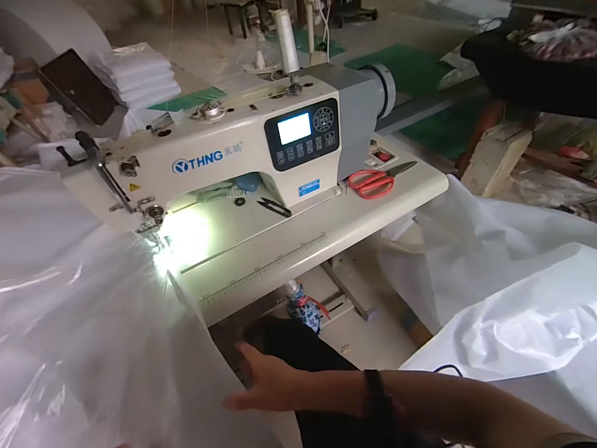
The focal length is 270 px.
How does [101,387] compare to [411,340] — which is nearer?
[101,387]

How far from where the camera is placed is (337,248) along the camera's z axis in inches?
21.89

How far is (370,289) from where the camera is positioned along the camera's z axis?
1279mm

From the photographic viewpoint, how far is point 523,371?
0.547 meters

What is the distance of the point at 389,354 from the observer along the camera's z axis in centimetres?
110.0

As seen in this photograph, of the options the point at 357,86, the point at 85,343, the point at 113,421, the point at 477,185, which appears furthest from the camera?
the point at 477,185

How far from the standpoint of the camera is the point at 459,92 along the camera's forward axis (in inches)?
59.34

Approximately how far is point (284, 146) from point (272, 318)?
817mm

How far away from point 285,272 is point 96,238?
0.396 meters

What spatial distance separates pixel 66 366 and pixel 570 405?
0.900 meters

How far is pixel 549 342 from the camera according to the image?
1.810 ft

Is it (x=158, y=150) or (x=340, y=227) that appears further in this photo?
(x=340, y=227)

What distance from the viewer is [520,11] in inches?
44.99

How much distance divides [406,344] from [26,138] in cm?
291.5

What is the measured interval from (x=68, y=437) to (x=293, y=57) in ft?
3.204

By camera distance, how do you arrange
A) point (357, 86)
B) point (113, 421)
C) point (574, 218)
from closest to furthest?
point (113, 421) < point (357, 86) < point (574, 218)

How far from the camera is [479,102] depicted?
1.359m

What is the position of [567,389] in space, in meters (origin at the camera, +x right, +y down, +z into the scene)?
(0.534, 0.328, 0.535)

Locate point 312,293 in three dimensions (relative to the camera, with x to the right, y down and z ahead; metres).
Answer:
(0.067, 0.321, 1.238)

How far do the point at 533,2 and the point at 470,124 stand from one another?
0.511m

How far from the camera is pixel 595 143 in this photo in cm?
142.3

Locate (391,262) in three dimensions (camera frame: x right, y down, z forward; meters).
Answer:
(0.325, 0.132, 0.937)

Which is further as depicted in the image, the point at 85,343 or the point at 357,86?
the point at 357,86
